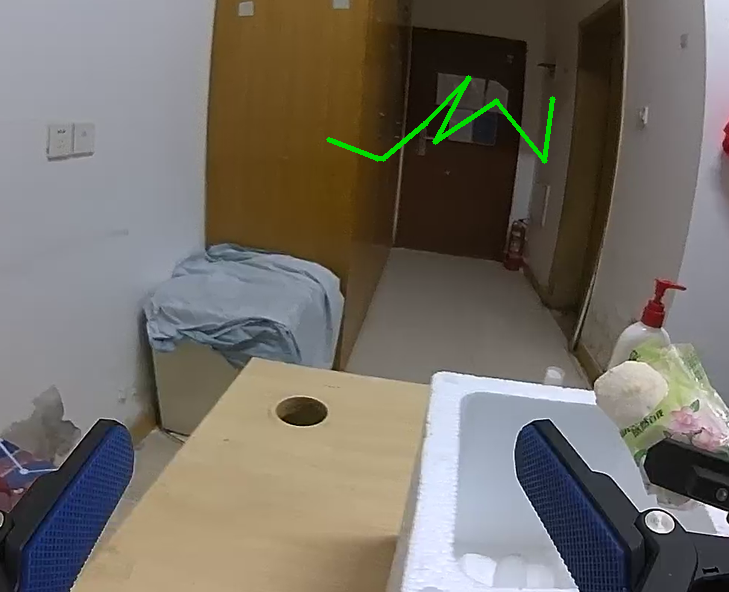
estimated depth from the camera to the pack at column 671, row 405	15.6 cm
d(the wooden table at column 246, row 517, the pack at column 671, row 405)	33.3 cm
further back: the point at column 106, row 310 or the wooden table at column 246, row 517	The point at column 106, row 310
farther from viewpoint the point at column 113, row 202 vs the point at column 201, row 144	The point at column 201, row 144
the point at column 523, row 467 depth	10.8 cm
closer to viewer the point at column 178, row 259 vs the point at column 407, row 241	The point at column 178, row 259
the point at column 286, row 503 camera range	37.5 cm
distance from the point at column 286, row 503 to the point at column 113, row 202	108.8 cm
